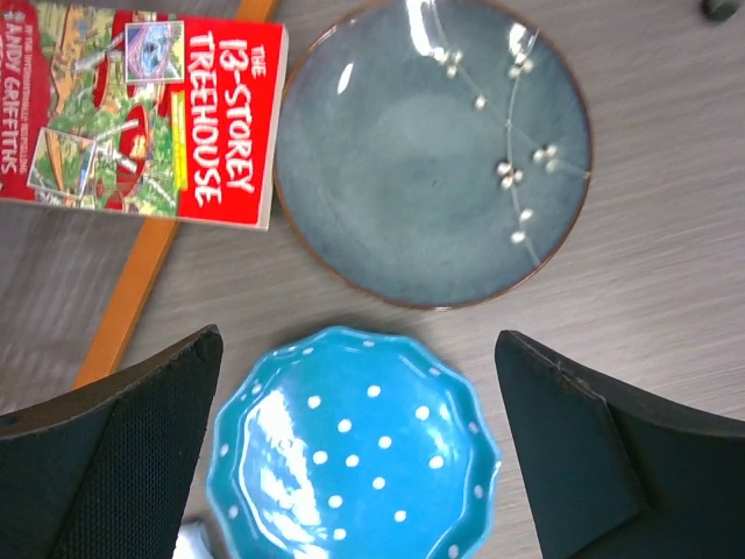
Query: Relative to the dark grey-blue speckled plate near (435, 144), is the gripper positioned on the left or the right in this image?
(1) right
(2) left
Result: 2
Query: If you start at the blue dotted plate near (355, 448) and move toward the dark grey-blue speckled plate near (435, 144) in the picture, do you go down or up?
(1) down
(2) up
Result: 2
